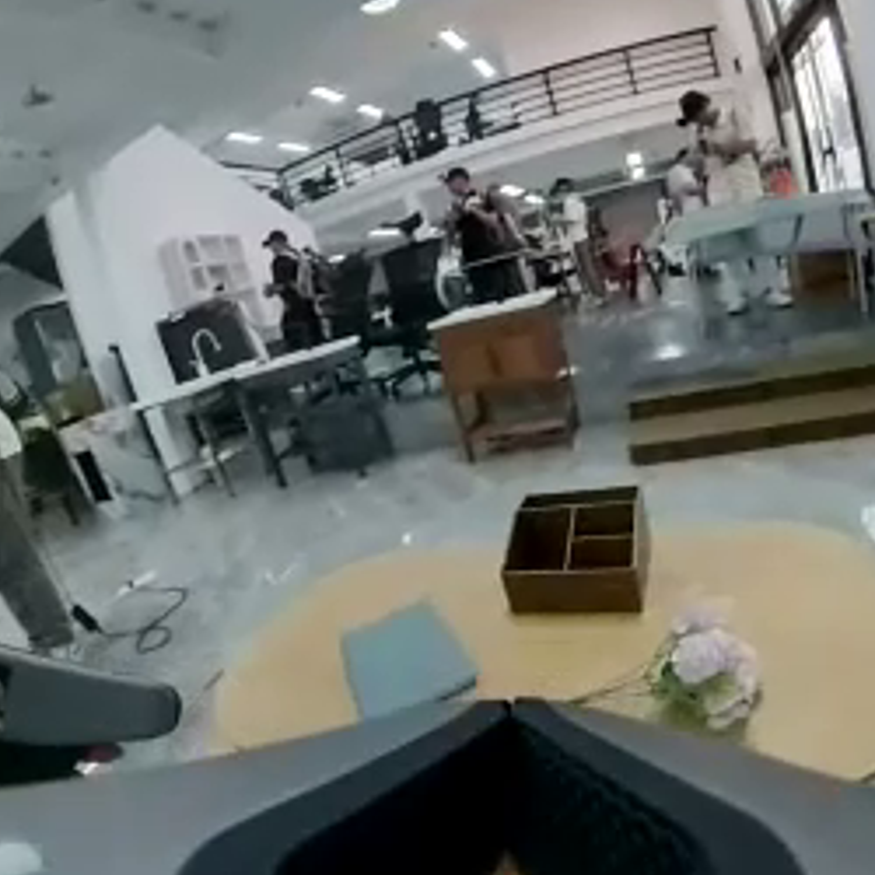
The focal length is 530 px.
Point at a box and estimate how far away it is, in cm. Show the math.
Pixel: (579, 554)
Endpoints: (575, 491), (575, 610)
Span in pixels = 610 - 491 = 119 px
Real span ≈ 17.2 cm
Depth = focal length · real span / span in pixels = 530 · 17.2 / 119 = 76.6 cm
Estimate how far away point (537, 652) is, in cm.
65.1
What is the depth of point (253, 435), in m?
3.37
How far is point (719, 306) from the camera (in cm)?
380.4
